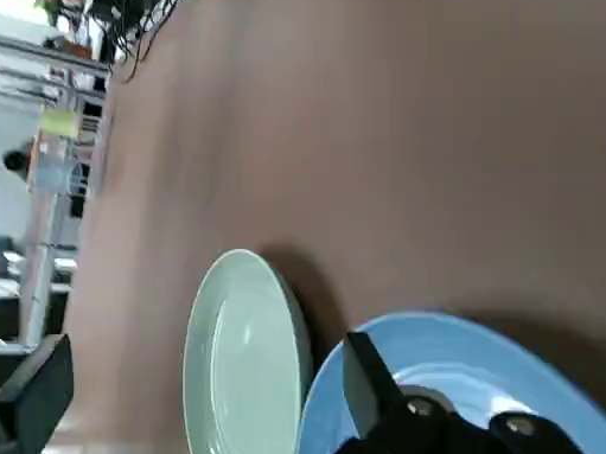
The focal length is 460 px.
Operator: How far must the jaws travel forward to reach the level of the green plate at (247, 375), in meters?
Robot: About 0.213 meters.
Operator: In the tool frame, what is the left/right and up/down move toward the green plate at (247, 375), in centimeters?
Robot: It's 1.7 centimeters to the right and 13.8 centimeters down.
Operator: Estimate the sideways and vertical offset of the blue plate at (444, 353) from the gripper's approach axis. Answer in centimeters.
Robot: The sideways and vertical offset from the gripper's axis to the blue plate at (444, 353) is 10.4 centimeters to the right and 3.4 centimeters down.
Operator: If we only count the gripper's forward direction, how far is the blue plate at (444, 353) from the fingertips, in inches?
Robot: 2.1 inches.
